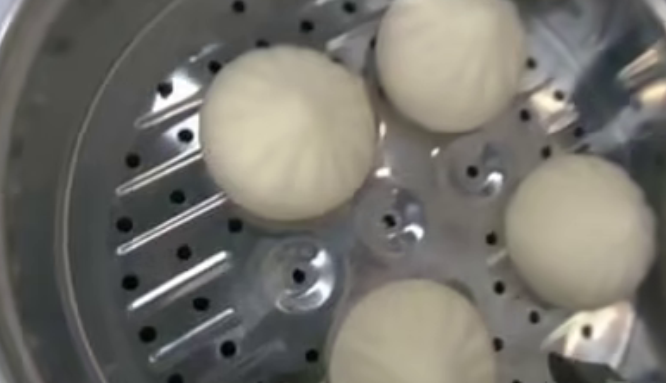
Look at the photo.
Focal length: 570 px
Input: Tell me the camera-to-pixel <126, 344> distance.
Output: 9.6 inches
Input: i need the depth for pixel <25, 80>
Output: 8.0 inches
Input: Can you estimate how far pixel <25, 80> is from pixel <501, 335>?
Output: 8.6 inches
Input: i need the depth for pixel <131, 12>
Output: 10.3 inches
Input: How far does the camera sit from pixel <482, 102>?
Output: 10.4 inches
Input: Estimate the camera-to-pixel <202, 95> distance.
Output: 11.0 inches
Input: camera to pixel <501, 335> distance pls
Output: 10.4 inches
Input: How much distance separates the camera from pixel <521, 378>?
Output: 10.3 inches
